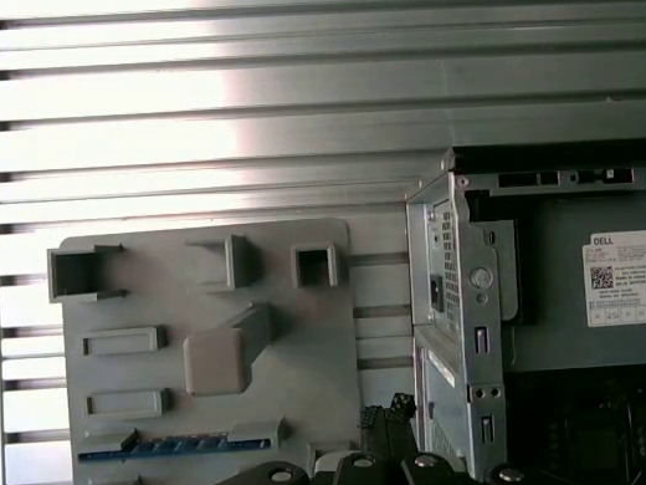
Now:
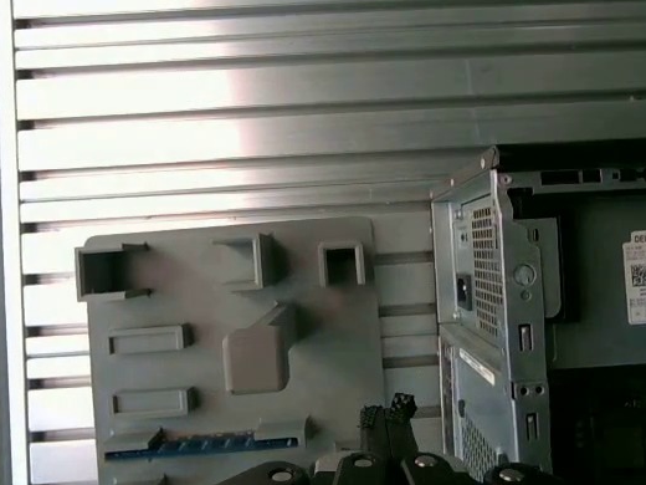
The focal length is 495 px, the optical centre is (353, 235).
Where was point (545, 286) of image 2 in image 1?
[502, 289]
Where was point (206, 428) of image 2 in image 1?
[181, 429]
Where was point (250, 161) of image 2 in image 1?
[225, 162]
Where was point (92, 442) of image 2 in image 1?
[67, 443]
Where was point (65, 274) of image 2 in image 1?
[41, 275]
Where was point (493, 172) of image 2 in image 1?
[451, 174]
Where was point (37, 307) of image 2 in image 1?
[13, 309]
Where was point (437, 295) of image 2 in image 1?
[412, 296]
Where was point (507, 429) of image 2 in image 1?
[464, 432]
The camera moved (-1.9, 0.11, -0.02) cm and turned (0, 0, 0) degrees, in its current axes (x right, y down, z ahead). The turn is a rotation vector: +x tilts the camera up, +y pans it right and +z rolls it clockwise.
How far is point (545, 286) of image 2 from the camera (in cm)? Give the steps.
Same point in image 1: (502, 289)
Lens distortion: small
With the camera's turn undone = (502, 289) rotated by (0, 0, 0) degrees = (502, 289)
Disparity in x = 502 - 545 = -43 px
Pixels from centre = 502 - 353 = 149 px
Depth = (focal length * move right - pixels from centre * move ahead) / disparity = (495 * (-1.9) - 149 * (-0.02)) / (-43) = (-940.5 - (-2.98)) / (-43) = -937.52 / (-43) = 21.8 cm
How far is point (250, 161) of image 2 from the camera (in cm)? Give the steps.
Same point in image 1: (225, 162)
Lens distortion: small
With the camera's turn undone = (225, 162) rotated by (0, 0, 0) degrees = (225, 162)
Disparity in x = 225 - 250 = -25 px
Pixels from centre = 225 - 353 = -128 px
Depth = (focal length * move right - pixels from centre * move ahead) / disparity = (495 * (-1.9) - (-128) * (-0.02)) / (-25) = (-940.5 - 2.56) / (-25) = -943.06 / (-25) = 37.7 cm
